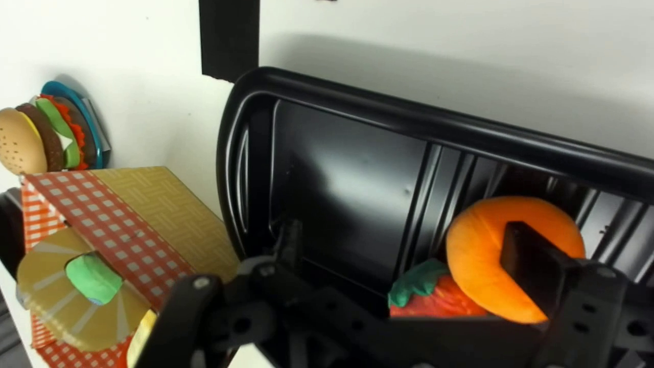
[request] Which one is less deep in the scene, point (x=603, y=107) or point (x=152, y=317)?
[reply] point (x=603, y=107)
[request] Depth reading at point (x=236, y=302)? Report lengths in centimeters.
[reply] 11.1
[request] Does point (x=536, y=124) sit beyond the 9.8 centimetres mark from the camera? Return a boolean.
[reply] true
